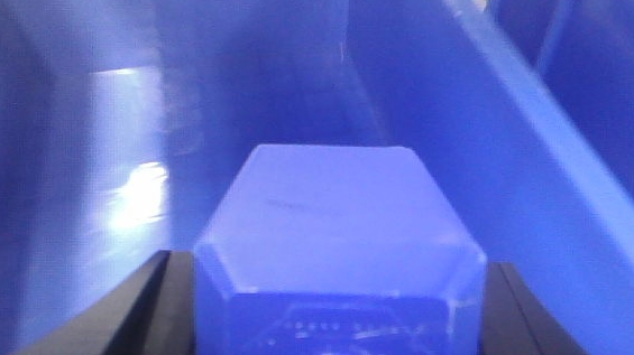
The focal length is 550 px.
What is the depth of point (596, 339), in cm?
23.8
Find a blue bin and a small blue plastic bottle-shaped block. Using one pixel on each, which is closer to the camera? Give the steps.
Blue bin: pixel (143, 57), depth: about 52.7 cm
Small blue plastic bottle-shaped block: pixel (342, 270), depth: about 7.9 cm
Comparison: 7.9 < 52.7
Answer: small blue plastic bottle-shaped block
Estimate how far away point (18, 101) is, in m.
0.463
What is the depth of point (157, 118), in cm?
49.5
